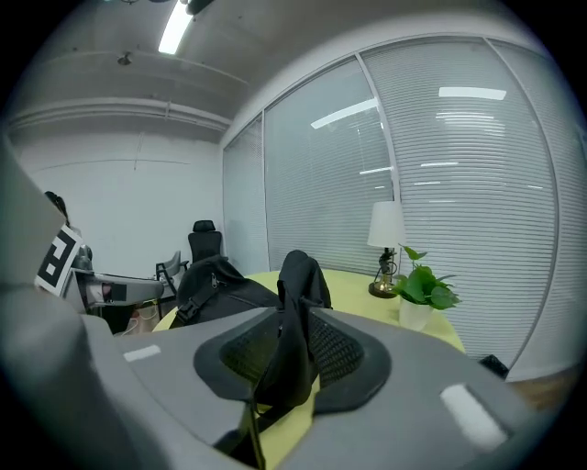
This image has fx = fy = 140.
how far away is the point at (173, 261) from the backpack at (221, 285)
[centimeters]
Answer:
Approx. 184 centimetres
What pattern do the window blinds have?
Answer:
thin horizontal lines
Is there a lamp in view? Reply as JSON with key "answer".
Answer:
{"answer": "yes"}
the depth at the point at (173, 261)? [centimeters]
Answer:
Approx. 147 centimetres
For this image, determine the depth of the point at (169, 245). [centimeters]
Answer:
Approx. 162 centimetres
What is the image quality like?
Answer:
The image has strong fisheye distortion with dark corners and looks slightly soft.
